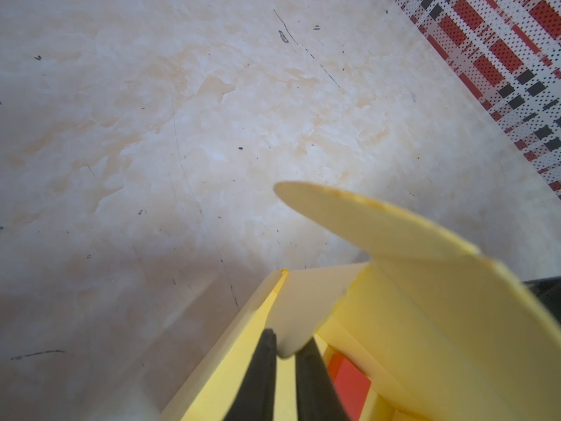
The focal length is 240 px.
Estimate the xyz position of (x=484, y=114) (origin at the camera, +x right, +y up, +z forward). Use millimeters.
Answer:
(411, 180, 465)

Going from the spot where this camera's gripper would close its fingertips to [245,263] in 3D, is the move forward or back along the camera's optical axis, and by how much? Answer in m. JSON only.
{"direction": "forward", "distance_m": 0.103}

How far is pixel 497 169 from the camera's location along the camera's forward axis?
1.317 feet

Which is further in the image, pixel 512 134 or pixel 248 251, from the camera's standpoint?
pixel 512 134

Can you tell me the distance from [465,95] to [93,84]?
0.60 metres

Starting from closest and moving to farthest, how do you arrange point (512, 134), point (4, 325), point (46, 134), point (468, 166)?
point (4, 325) → point (46, 134) → point (468, 166) → point (512, 134)

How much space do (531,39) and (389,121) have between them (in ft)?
1.25

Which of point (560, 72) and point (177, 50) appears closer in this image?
point (177, 50)

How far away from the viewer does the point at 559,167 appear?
1.582 ft

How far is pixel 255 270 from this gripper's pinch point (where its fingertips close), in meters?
0.11

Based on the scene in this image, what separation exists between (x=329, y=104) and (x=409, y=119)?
0.14 m

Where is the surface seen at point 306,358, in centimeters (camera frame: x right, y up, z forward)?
(0.8, -4.4, 7.7)

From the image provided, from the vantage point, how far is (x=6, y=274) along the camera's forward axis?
0.15 meters

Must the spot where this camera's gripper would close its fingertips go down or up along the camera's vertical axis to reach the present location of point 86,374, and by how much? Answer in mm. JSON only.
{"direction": "down", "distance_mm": 40}

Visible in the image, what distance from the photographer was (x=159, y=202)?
0.629 ft

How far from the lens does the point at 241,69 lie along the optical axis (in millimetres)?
277

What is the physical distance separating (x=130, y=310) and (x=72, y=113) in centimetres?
15.5

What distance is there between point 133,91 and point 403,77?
411mm

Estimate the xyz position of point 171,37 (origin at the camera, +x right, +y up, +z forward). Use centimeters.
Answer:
(-11.8, 17.5, 25.7)

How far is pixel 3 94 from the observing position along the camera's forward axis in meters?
0.18

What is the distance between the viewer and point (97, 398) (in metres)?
0.14

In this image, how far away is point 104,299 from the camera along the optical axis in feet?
0.52

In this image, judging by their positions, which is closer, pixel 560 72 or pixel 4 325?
pixel 4 325

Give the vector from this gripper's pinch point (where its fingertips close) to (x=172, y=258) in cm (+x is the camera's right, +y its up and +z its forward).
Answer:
(-8.2, 1.6, 8.6)

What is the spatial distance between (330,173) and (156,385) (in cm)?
22.5

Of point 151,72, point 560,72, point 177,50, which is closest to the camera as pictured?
point 151,72

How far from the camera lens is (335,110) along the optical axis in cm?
30.8
